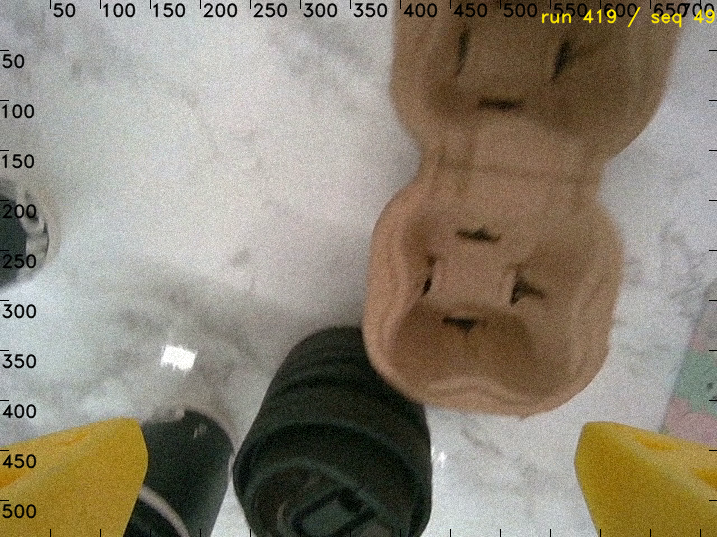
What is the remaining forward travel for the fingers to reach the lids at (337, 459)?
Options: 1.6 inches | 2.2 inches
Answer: 2.2 inches
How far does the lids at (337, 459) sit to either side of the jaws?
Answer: 0.4 inches left
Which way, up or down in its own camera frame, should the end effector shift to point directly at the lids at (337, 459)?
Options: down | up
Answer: down
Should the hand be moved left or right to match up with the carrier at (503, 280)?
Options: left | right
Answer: right
